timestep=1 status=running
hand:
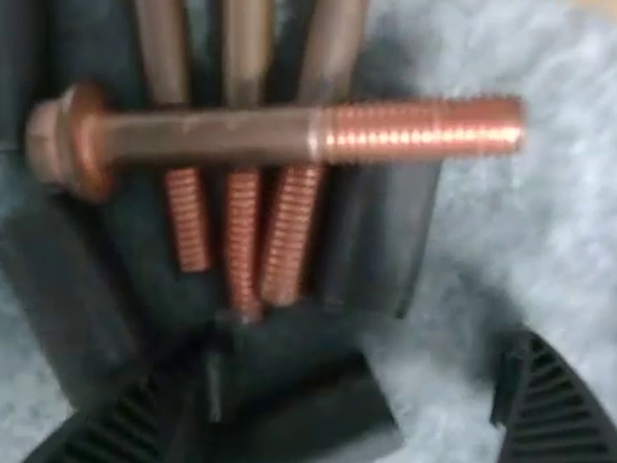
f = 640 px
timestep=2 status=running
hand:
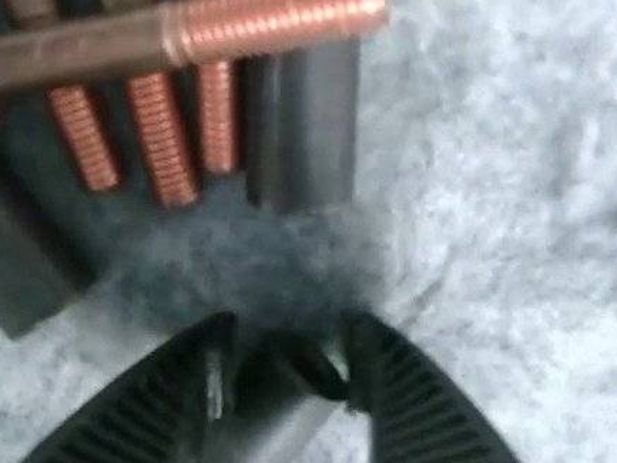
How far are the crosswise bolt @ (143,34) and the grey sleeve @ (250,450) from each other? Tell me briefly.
My estimate is 7.2 centimeters.
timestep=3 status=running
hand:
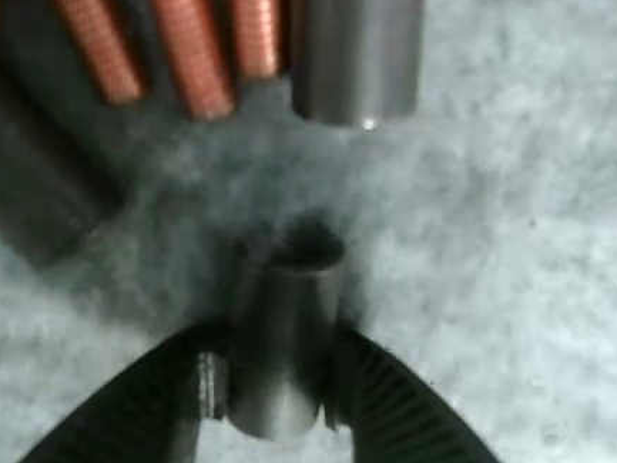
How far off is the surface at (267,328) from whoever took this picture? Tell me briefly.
Close to 10.7 centimeters.
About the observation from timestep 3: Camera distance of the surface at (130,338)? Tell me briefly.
It's roughly 12.3 centimeters from the lens.
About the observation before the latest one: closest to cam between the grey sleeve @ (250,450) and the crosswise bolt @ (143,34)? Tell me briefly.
The crosswise bolt.
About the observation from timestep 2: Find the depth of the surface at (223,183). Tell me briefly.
11.6 centimeters, roughly.
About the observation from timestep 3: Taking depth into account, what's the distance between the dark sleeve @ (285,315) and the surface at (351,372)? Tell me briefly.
Approximately 1.5 centimeters.
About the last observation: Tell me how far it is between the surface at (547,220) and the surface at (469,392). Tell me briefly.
Somewhere around 4.0 centimeters.
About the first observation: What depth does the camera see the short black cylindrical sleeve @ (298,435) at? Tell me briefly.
That's 11.1 centimeters.
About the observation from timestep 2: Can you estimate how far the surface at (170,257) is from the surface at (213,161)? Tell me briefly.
It's about 2.2 centimeters.
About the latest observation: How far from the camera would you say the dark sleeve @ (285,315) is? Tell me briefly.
Around 10.6 centimeters.
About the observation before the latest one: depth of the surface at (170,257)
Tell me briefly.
Somewhere near 12.0 centimeters.
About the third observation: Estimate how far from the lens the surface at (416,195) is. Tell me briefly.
It's about 10.6 centimeters away.
